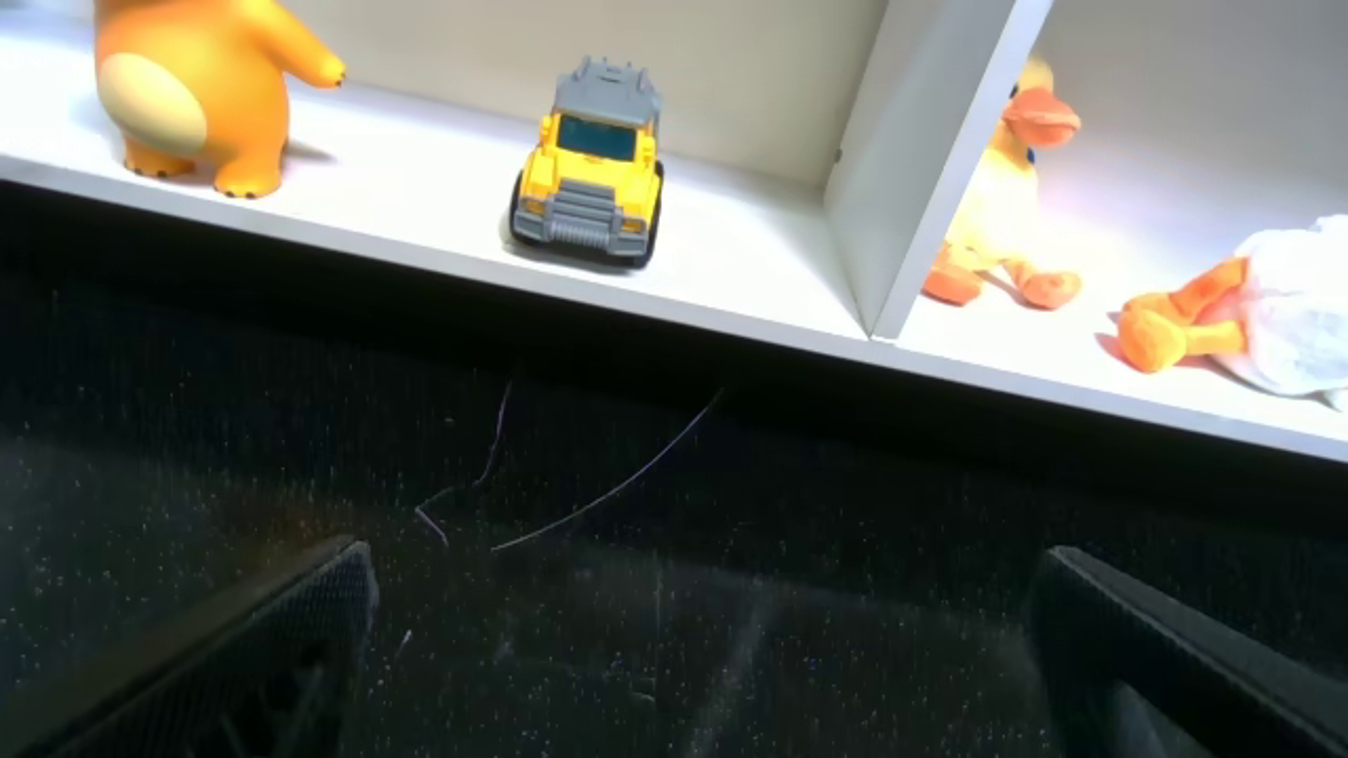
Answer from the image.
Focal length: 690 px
For a person facing the camera, which one is on their right, the truck or the orange toy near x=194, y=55?
Answer:
the orange toy
Between the claim that the orange toy is further left than the truck and the claim that the truck is further left than the orange toy, which is correct, the second claim or the first claim?
Answer:
the first claim
Suppose the image is cut in two down the middle and only the right piece is saved. Is the yellow duck in the saved piece?
Answer:
yes
